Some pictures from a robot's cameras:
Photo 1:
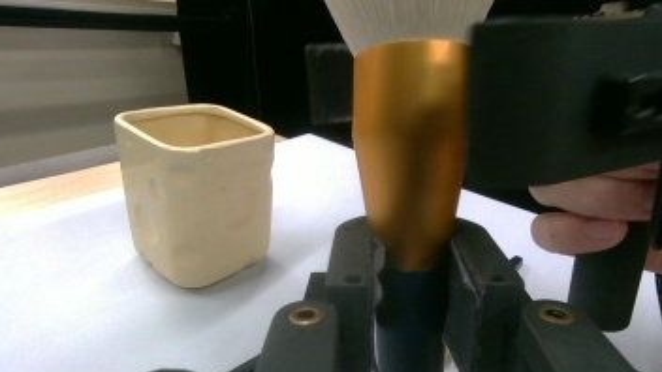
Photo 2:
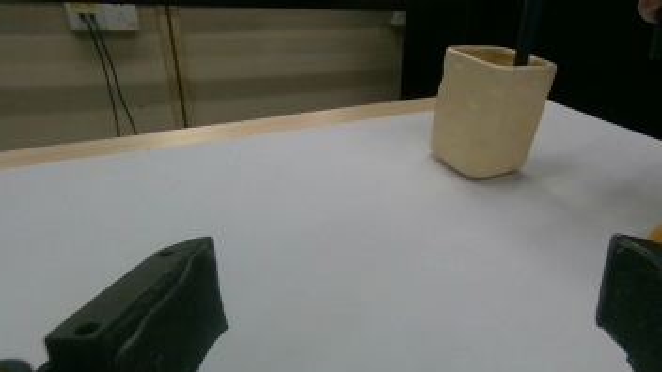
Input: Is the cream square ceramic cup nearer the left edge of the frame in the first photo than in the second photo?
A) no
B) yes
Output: B)
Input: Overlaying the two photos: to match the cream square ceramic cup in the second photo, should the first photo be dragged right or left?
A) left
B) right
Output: B)
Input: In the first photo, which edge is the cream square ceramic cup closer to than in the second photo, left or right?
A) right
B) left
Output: B)
